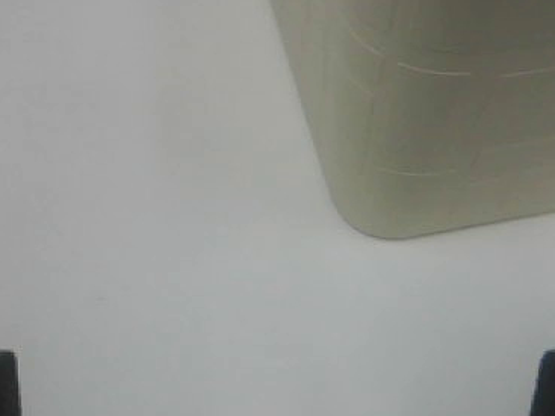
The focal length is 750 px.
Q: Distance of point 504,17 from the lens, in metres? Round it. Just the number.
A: 0.24
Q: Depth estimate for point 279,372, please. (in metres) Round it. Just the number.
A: 0.35
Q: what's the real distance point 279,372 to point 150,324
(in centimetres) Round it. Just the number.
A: 7
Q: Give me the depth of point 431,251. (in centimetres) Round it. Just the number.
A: 38
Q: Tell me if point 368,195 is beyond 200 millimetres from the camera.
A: yes
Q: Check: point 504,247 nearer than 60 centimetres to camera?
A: yes
